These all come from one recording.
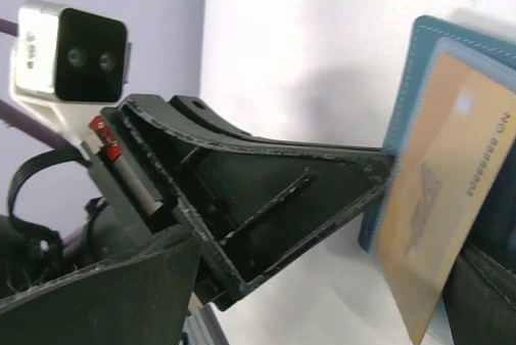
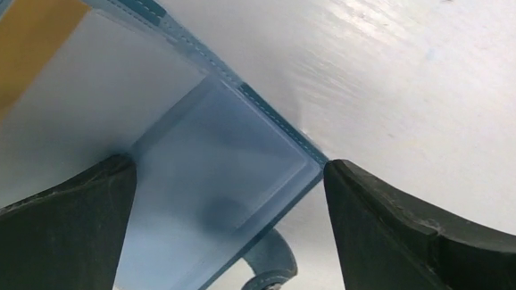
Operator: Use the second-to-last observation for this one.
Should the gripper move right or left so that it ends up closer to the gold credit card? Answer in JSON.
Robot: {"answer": "right"}
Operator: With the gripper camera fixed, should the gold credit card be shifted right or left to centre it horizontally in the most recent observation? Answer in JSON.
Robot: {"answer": "right"}
